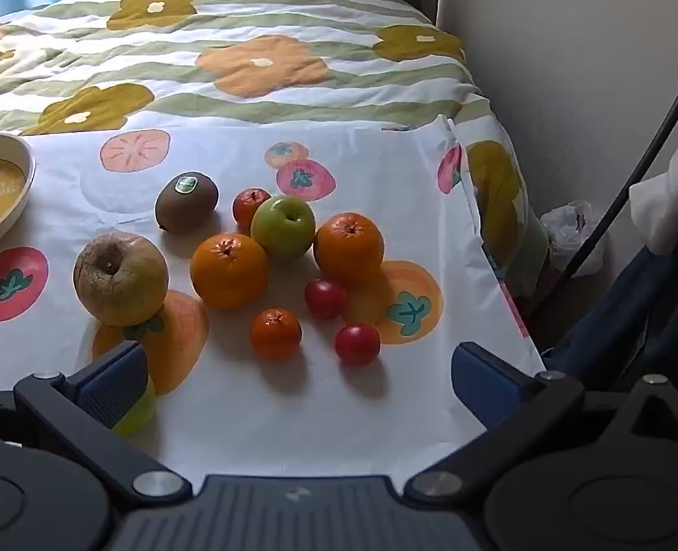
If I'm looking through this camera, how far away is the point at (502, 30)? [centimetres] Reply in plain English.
That's 107.3 cm.
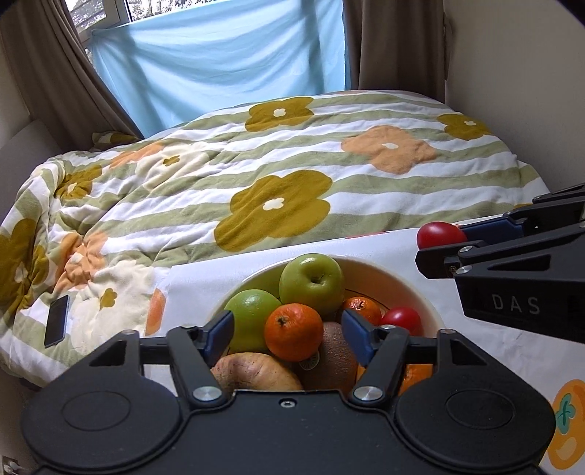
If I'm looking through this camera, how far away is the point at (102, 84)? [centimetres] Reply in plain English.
That's 93.6 cm.
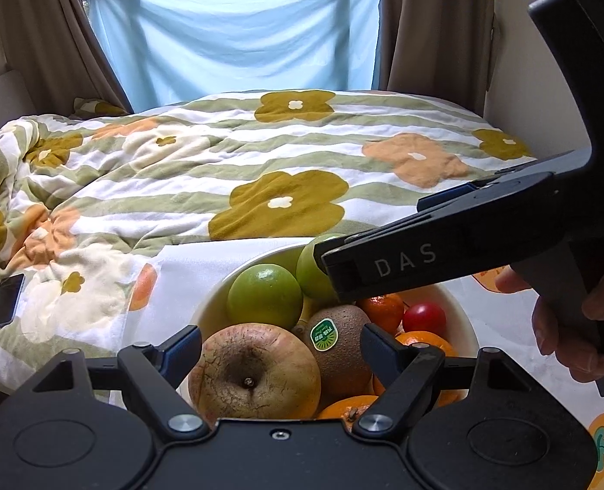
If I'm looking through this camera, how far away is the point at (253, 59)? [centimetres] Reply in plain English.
That's 125.3 cm.
